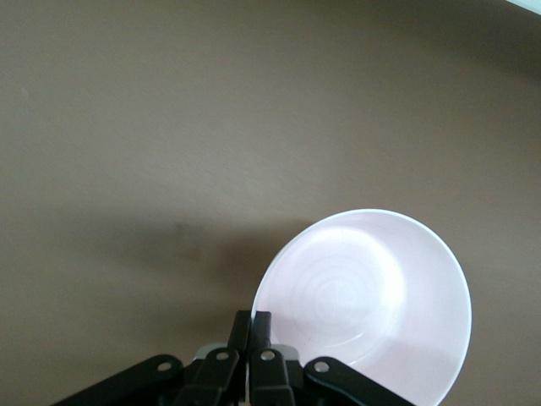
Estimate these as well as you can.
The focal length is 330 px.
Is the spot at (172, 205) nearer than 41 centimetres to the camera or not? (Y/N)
Y.
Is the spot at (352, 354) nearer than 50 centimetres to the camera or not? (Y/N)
Y.
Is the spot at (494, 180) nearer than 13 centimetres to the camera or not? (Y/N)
N.
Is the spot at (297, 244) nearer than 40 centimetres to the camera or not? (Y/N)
Y.
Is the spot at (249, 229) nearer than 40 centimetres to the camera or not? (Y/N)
Y.
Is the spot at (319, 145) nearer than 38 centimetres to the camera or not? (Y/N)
Y.
